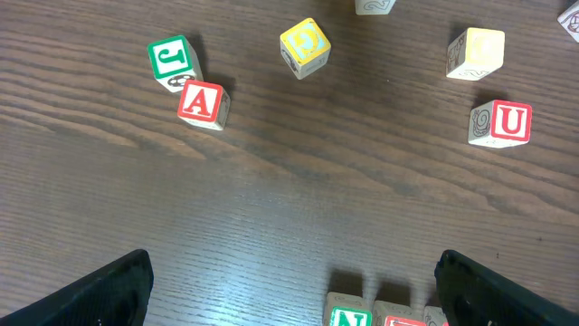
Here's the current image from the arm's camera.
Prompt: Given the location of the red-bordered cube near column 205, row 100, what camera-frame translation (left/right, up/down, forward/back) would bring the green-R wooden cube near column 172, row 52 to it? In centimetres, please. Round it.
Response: 3 to the right; 4 down; 0 back

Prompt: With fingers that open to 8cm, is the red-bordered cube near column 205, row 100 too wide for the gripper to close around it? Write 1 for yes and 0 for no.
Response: 0

